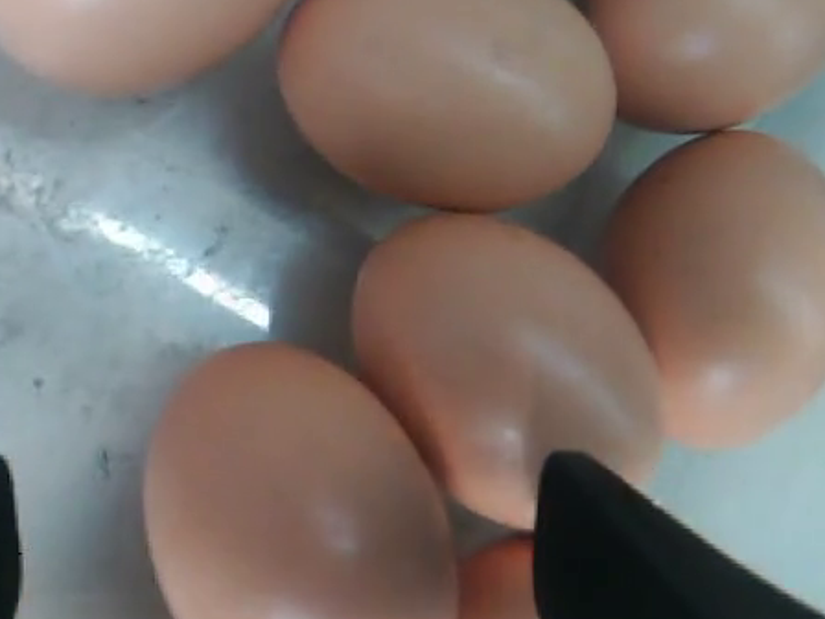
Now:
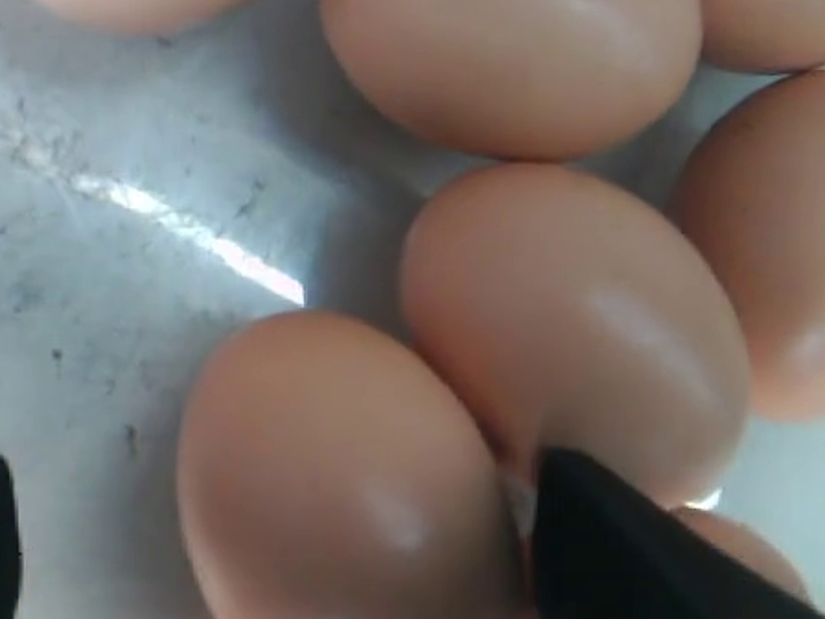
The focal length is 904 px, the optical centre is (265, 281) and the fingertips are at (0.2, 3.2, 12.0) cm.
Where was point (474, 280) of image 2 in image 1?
[415, 317]
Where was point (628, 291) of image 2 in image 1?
[555, 329]
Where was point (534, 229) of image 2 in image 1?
[469, 272]
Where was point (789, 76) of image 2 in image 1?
[702, 135]
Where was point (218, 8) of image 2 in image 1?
[185, 73]
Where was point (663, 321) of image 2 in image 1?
[584, 356]
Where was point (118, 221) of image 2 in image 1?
[96, 262]
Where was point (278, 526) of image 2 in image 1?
[237, 536]
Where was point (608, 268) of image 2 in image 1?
[537, 308]
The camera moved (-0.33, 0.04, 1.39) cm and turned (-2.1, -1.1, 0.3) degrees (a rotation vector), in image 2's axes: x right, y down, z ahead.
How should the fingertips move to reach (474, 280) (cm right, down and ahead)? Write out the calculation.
In image 1: (415, 317)
Lens distortion: small
Corrected for the turn = (415, 317) rotated by (2.1, 1.1, -0.3) degrees = (433, 283)
Parallax in x = 433 - 474 = -41 px
Pixels from centre = 433 - 265 = 168 px
Depth = (focal length × move right - pixels from centre × move ahead) / parallax = (904 × (-0.33) - 168 × 1.39) / (-41) = (-298.32 - 233.52) / (-41) = -531.84 / (-41) = 13.0 cm
Right of the camera = (x - centre x) × depth / focal length = (474 - 265) × 13.0 / 904 = 3.0 cm
Down from the camera = (y - centre y) × depth / focal length = (280 - 281) × 13.0 / 904 = 0.0 cm
From the fingertips = (right, down, depth) - fingertips = (3.0, 0.0, 13.0) - (0.2, 3.2, 12.0) = (2.8, -3.2, 1.0) cm
If I closed now, would that point be between the fingertips? no
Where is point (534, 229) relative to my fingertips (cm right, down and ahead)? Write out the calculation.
In image 1: (469, 272)
Lens distortion: small
Corrected for the turn = (469, 272) rotated by (2.1, 1.1, -0.3) degrees = (487, 238)
Parallax in x = 487 - 534 = -47 px
Pixels from centre = 487 - 265 = 222 px
Depth = (focal length × move right - pixels from centre × move ahead) / parallax = (904 × (-0.33) - 222 × 1.39) / (-47) = (-298.32 - 308.58) / (-47) = -606.9 / (-47) = 12.9 cm
Right of the camera = (x - centre x) × depth / focal length = (534 - 265) × 12.9 / 904 = 3.8 cm
Down from the camera = (y - centre y) × depth / focal length = (229 - 281) × 12.9 / 904 = -0.7 cm
From the fingertips = (right, down, depth) - fingertips = (3.8, -0.7, 12.9) - (0.2, 3.2, 12.0) = (3.6, -3.9, 0.9) cm
If I closed now, would that point be between the fingertips? no
